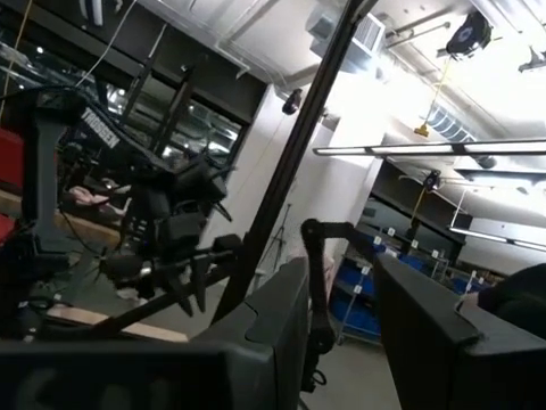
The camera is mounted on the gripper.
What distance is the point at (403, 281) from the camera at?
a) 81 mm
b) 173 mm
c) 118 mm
a
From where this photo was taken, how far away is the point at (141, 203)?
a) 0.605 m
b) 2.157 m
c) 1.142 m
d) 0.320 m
a
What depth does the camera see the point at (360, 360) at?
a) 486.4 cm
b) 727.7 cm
a
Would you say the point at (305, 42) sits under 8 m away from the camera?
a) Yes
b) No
a
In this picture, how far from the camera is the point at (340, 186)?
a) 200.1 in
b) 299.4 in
a
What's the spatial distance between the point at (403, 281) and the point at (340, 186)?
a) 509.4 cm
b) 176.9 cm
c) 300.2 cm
a
